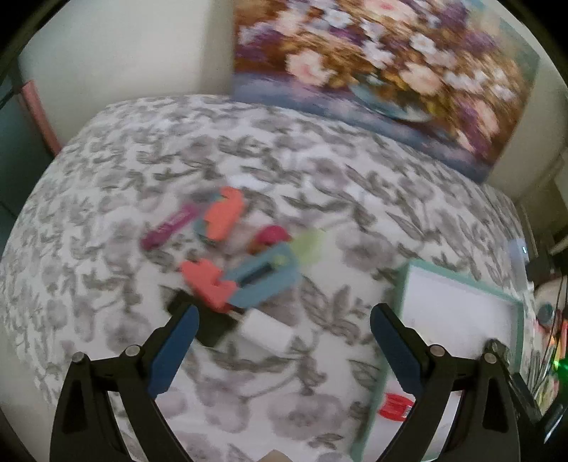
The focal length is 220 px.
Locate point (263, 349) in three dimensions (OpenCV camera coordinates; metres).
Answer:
(-0.019, 0.101, 0.192)

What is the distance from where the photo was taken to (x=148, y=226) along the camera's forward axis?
0.241 meters

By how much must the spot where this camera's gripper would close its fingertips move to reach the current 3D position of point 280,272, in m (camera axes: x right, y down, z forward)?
(-0.002, -0.012, 0.046)

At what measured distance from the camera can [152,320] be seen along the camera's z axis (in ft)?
0.635

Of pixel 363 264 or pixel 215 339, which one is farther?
pixel 363 264

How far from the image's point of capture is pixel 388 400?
15.3 centimetres

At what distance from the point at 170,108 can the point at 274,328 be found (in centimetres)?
49.2

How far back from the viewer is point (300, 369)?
0.185 meters

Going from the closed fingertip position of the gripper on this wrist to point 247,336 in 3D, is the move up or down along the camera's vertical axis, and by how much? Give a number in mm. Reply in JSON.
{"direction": "down", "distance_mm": 39}

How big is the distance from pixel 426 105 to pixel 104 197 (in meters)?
0.578

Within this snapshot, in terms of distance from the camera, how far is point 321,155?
31.0cm

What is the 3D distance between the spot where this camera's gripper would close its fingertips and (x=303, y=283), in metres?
0.096

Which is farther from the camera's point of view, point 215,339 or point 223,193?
point 223,193

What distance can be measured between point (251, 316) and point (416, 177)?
0.339 m

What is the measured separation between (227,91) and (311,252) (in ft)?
1.569

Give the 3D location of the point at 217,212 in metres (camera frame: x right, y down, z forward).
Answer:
(-0.073, -0.035, 0.234)

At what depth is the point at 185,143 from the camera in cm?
31.5

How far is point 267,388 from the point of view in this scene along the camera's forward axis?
0.175 metres

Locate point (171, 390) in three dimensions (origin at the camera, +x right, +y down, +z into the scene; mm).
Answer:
(-113, 147, 163)

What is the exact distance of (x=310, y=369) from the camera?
18.5 centimetres

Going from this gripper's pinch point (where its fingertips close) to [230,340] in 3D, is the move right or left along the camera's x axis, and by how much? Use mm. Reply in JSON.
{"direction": "left", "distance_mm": 51}

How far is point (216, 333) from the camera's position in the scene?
166 mm

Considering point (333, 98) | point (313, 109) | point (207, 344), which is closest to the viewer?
point (207, 344)

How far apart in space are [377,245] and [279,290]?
0.465 ft

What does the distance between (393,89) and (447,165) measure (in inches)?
7.79

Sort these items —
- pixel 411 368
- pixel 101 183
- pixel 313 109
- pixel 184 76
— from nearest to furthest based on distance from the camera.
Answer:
pixel 411 368 → pixel 101 183 → pixel 313 109 → pixel 184 76

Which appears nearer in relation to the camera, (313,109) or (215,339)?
(215,339)
